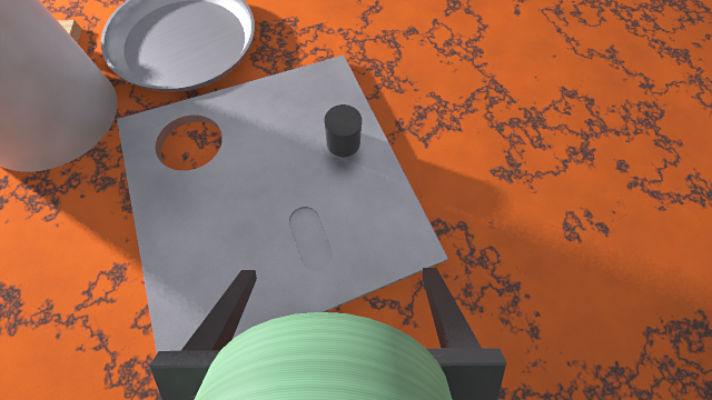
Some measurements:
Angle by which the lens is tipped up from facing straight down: 22°
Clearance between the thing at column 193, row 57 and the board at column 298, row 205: 7 millimetres
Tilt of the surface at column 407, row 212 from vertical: 90°
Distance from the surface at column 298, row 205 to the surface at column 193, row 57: 176 millimetres
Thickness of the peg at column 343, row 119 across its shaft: 27 millimetres
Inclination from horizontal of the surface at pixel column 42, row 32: 88°
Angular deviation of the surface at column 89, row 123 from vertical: 3°
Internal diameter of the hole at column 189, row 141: 50 millimetres
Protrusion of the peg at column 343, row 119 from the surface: 29 millimetres
